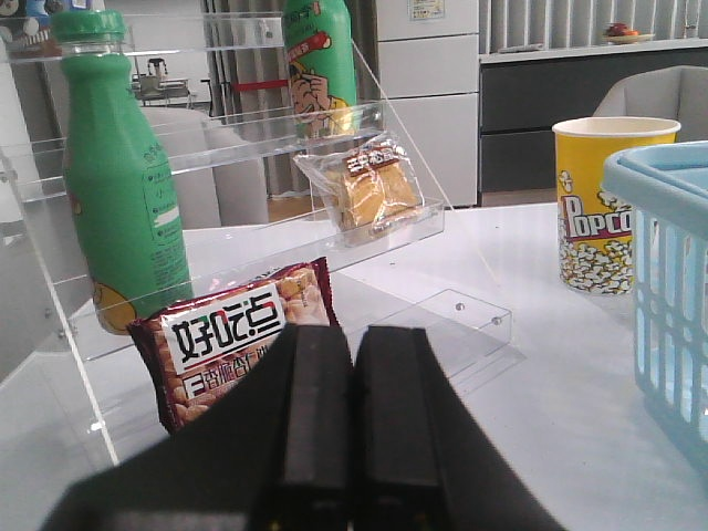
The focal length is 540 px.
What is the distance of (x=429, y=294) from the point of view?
62.9 cm

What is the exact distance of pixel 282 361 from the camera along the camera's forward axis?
98 millimetres

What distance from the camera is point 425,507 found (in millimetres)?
69

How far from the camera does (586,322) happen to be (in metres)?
0.539

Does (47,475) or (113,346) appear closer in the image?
(113,346)

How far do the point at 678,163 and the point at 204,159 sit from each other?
360 millimetres

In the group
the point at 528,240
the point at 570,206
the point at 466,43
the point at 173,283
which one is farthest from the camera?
the point at 466,43

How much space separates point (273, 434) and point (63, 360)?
55.6cm

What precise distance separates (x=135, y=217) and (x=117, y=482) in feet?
1.007

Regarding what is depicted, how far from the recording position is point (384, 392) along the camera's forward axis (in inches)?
3.49

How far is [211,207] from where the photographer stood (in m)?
1.629

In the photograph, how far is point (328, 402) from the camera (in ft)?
0.290

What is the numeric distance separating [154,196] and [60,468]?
0.719 ft

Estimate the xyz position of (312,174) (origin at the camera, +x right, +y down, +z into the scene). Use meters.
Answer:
(-0.038, -0.060, 0.487)

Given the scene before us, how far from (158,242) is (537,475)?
0.290 meters

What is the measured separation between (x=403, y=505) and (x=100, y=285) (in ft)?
1.100

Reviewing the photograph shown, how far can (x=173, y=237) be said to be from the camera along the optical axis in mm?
368

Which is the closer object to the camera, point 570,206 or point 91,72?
point 91,72

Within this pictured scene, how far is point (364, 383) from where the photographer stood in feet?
0.303

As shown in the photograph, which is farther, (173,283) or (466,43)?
(466,43)

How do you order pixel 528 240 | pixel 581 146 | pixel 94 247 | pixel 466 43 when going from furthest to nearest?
pixel 466 43
pixel 528 240
pixel 581 146
pixel 94 247

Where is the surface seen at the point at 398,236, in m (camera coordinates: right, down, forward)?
(0.041, -0.004, 0.501)

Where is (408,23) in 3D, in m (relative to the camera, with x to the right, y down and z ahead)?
(0.314, -1.267, 3.180)
